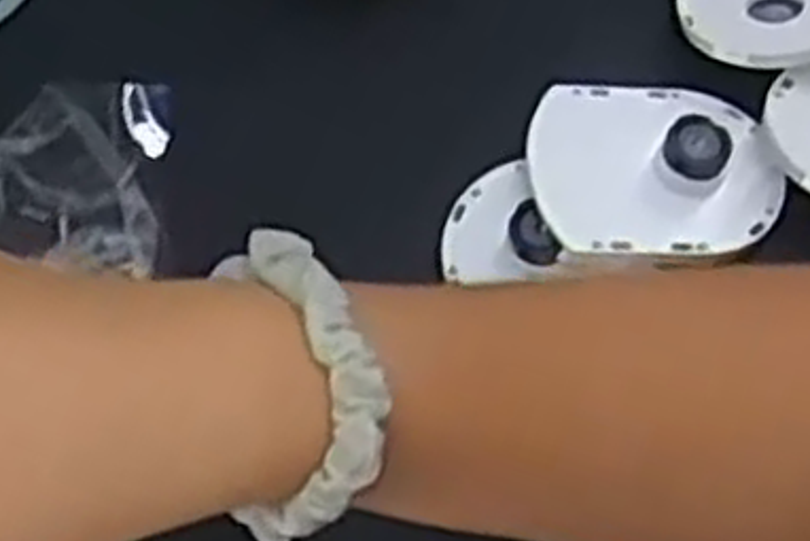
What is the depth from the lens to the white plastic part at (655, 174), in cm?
43.5
